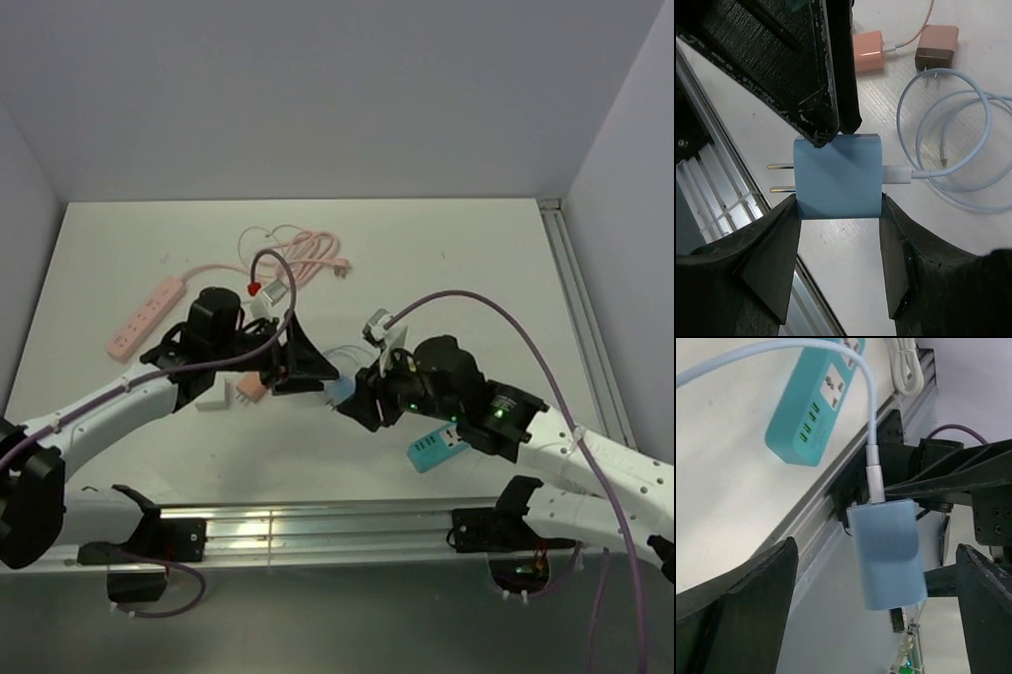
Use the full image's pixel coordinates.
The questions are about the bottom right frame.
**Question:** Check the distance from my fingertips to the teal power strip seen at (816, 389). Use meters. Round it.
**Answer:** Approximately 0.24 m

